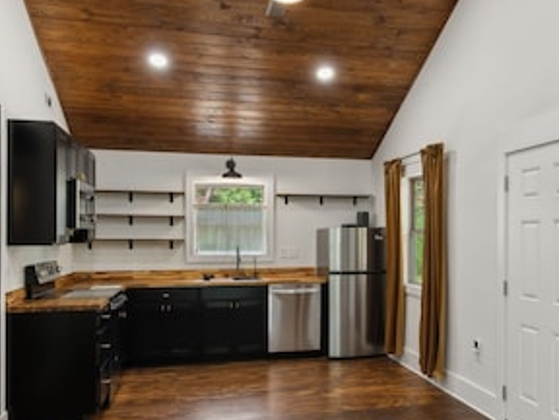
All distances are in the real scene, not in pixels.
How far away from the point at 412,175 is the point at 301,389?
243 cm

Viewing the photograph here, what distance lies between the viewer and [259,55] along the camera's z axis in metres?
5.36

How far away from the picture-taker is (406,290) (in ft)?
19.4

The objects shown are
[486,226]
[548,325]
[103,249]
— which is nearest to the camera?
[548,325]

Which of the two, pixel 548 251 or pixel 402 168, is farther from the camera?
pixel 402 168

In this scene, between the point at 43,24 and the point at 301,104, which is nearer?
the point at 43,24

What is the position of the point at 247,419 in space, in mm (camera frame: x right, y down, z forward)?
(-230, 1563, 4197)

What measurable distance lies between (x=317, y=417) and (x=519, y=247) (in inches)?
76.0

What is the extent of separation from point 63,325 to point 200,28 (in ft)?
8.61

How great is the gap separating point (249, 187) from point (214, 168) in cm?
46

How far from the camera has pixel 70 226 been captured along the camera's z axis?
15.3ft

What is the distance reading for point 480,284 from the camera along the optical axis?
14.3 ft

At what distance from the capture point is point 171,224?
22.6 feet

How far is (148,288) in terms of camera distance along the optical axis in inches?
244

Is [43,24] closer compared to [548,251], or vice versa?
[548,251]

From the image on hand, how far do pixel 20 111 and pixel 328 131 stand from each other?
10.4ft

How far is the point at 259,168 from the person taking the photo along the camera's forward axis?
23.2 feet

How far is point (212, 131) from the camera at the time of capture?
21.4ft

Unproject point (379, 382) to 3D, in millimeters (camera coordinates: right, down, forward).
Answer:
(951, 1625, 5216)

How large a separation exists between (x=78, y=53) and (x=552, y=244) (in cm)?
415

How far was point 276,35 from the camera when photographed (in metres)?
5.13

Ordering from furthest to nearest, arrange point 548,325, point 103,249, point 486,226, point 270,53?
point 103,249, point 270,53, point 486,226, point 548,325

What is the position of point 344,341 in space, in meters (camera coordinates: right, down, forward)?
(0.74, 1.47, 6.26)
